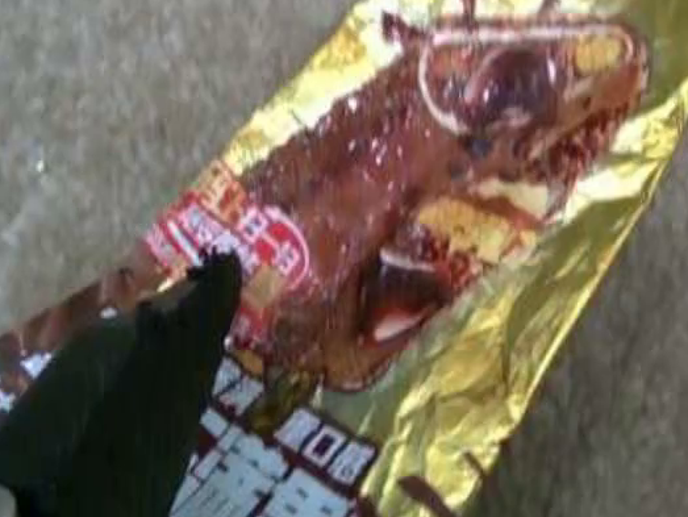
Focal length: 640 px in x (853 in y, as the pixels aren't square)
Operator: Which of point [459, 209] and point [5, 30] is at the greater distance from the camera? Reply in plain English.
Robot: As for point [459, 209] and point [5, 30], the farther away is point [5, 30].
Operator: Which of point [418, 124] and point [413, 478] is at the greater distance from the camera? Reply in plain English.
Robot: As for point [418, 124] and point [413, 478], the farther away is point [418, 124].
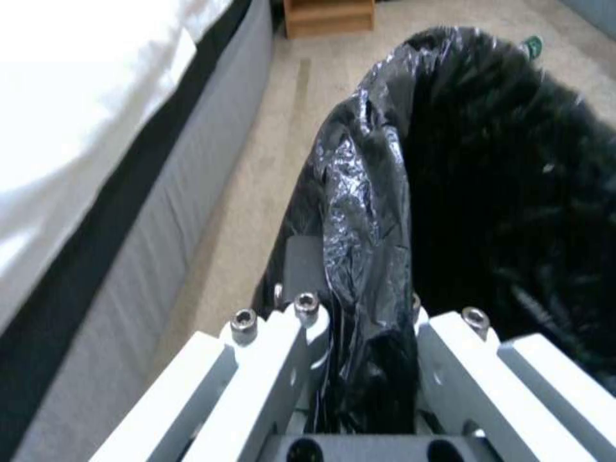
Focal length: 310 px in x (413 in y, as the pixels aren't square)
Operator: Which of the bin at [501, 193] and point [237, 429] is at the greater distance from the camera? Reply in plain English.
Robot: As for the bin at [501, 193] and point [237, 429], the farther away is the bin at [501, 193].
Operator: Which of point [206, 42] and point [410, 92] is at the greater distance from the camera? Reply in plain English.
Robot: As for point [206, 42] and point [410, 92], the farther away is point [206, 42].
